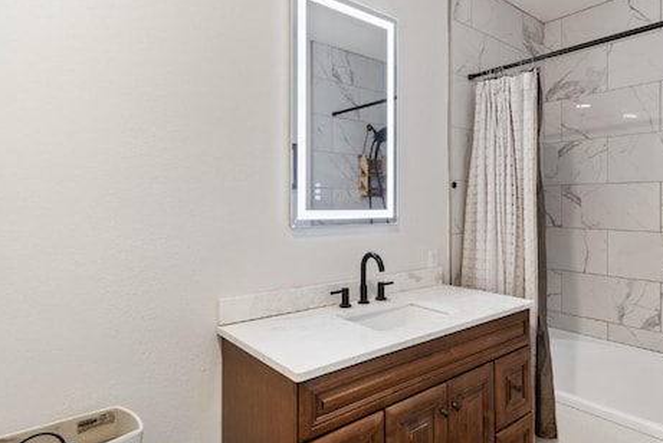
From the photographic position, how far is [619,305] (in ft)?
7.91

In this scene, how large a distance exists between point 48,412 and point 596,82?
10.2ft

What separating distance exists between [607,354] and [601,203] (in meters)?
0.92

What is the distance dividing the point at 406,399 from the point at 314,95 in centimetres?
118

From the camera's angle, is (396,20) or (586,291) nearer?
(396,20)

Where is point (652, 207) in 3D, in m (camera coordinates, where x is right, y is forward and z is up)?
(1.86, 2.26, 0.08)

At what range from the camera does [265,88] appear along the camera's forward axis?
1.57 meters

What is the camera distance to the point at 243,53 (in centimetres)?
152

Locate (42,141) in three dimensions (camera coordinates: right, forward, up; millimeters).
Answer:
(-785, 1194, 220)

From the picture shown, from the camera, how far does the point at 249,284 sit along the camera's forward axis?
1558 mm

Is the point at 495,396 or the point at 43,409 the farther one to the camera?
the point at 495,396

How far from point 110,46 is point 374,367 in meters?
1.24

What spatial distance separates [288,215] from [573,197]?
2.02 meters

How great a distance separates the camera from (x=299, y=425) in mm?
1106

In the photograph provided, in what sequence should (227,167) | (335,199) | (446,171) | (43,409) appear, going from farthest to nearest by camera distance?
1. (446,171)
2. (335,199)
3. (227,167)
4. (43,409)

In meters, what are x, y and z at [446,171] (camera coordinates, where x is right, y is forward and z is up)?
(0.63, 2.20, 0.27)

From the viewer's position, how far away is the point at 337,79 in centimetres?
175

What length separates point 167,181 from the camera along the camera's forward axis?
1.38 meters

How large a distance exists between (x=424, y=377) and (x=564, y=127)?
7.04ft

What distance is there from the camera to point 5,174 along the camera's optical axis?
3.77ft

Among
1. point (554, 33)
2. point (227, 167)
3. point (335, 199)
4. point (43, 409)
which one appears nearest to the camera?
point (43, 409)

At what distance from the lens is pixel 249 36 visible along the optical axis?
1.53 meters
